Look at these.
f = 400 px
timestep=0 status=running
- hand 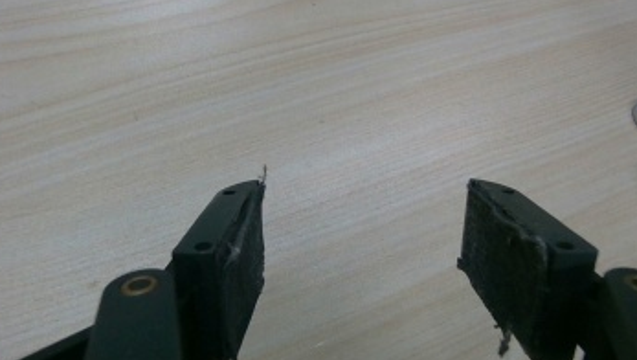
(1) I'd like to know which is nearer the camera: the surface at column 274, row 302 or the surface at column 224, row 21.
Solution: the surface at column 274, row 302
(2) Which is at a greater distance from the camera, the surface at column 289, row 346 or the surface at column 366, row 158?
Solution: the surface at column 366, row 158
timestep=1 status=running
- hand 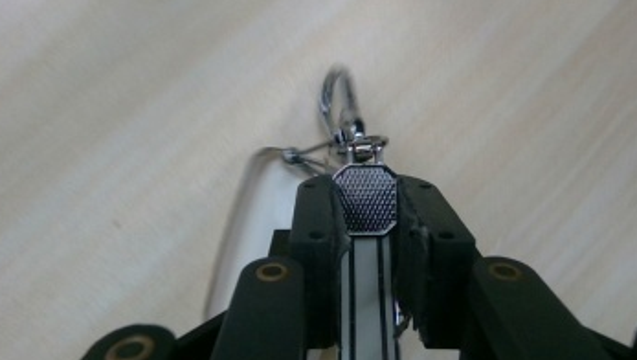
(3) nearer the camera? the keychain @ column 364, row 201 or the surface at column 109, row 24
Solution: the keychain @ column 364, row 201
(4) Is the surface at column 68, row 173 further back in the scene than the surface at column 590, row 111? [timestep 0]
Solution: no
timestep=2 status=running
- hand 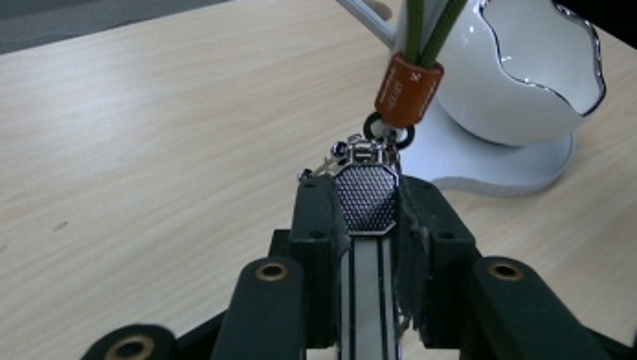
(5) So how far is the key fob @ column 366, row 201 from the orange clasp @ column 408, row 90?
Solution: 9.0 cm
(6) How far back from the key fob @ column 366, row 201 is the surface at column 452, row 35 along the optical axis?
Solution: 17.3 cm
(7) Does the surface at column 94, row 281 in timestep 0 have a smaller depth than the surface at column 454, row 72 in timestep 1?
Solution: yes
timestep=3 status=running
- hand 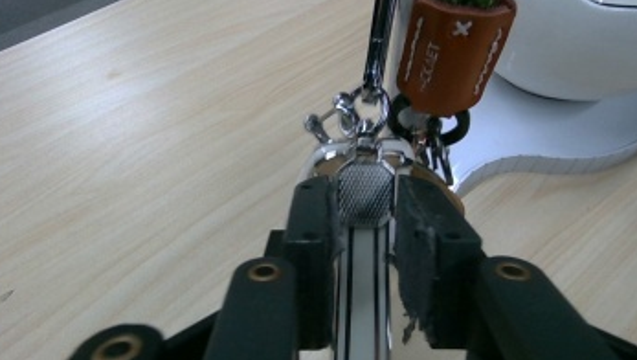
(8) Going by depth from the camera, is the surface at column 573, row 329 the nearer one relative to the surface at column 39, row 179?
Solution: yes
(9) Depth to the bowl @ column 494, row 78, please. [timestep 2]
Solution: 26.0 cm
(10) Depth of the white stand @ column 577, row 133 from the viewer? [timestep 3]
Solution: 22.3 cm
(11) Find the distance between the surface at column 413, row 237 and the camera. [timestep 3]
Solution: 8.2 cm
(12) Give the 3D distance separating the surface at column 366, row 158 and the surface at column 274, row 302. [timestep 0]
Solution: 6.7 cm
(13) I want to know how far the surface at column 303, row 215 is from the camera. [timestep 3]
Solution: 8.4 cm
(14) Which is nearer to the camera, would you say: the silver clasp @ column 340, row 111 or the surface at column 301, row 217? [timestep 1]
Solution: the surface at column 301, row 217
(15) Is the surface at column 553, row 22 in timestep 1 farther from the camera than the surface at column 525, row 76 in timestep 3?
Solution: no
